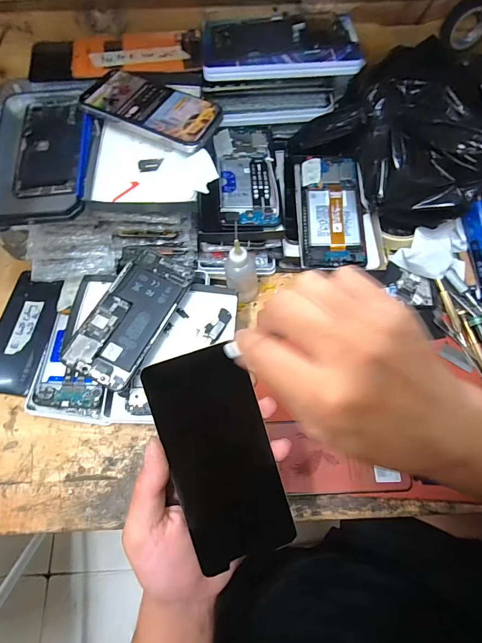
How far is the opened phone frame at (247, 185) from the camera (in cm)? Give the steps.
Edge pixels: (241, 128), (251, 228)
Physical size across the line of sight ≈ 12.8 cm
Size in pixels = √((251 - 241)² + (228 - 128)²) = 100 px
Focal length ≈ 360 px
Depth = focal length · physical size / size in pixels = 360 · 12.8 / 100 = 46.1 cm
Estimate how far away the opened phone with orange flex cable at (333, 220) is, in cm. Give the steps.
Edge pixels: (328, 158), (333, 269)
Physical size across the line of sight ≈ 13.8 cm
Size in pixels = √((333 - 328)² + (269 - 158)²) = 111 px
Depth = focal length · physical size / size in pixels = 360 · 13.8 / 111 = 44.8 cm
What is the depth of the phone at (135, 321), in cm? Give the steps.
Edge pixels: (163, 257), (87, 377)
Physical size across the line of sight ≈ 15.2 cm
Size in pixels = √((163 - 87)² + (377 - 257)²) = 142 px
Depth = focal length · physical size / size in pixels = 360 · 15.2 / 142 = 38.5 cm
